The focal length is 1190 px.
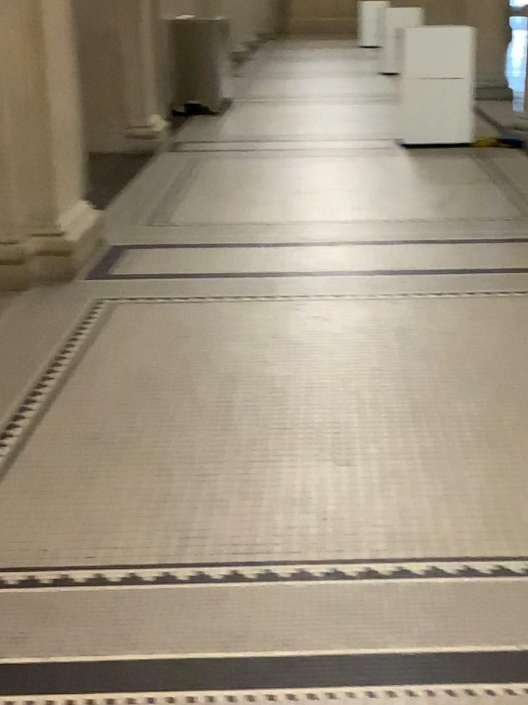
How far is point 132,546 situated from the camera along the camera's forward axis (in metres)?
3.08

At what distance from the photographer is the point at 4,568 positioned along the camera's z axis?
2.99 metres

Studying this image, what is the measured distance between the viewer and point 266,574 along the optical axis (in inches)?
114

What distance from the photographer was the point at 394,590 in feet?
9.17

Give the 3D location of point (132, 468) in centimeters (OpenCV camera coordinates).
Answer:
(-39, 34, 358)

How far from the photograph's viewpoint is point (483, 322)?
189 inches

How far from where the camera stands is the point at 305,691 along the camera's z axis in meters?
2.43

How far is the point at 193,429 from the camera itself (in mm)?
3865

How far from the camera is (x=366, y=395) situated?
13.4ft

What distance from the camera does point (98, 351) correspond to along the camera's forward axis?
15.3 ft
